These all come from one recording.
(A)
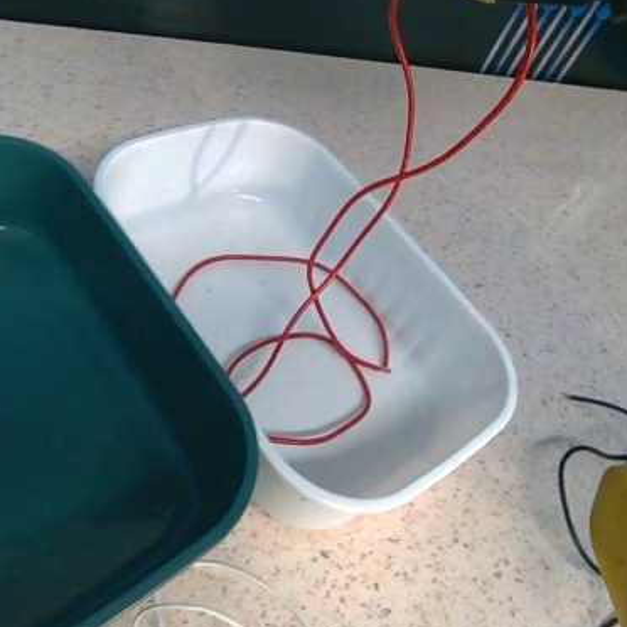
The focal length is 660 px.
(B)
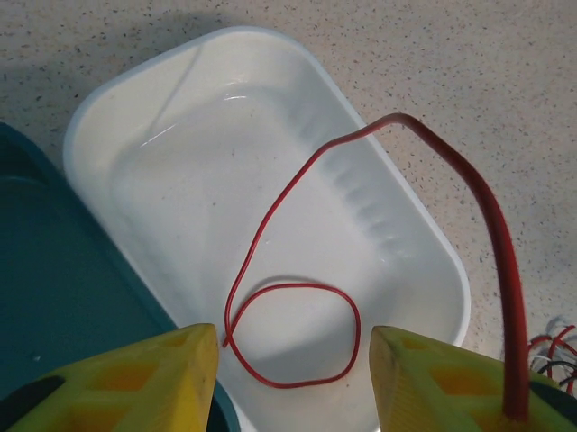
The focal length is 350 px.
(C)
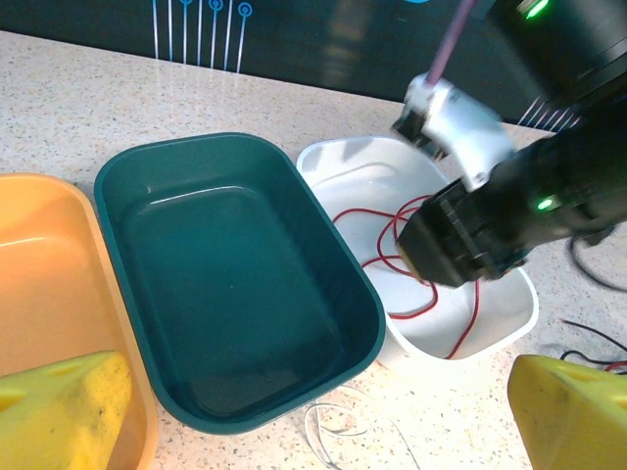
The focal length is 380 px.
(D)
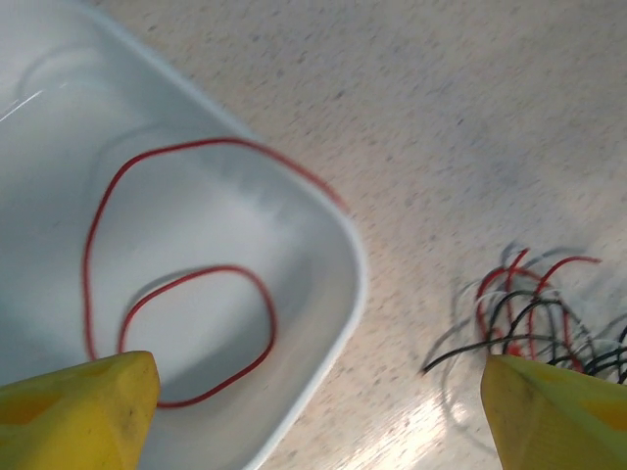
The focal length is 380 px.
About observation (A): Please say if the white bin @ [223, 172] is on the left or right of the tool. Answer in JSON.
{"value": "left"}
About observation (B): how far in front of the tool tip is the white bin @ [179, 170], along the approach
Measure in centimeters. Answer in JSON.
{"value_cm": 16.9}
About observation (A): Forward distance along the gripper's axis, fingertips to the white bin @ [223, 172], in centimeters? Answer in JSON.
{"value_cm": 35.6}
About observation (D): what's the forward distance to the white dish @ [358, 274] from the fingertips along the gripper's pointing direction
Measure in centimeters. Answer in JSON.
{"value_cm": 10.0}
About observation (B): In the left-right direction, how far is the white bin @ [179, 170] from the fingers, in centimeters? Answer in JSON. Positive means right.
{"right_cm": -8.2}
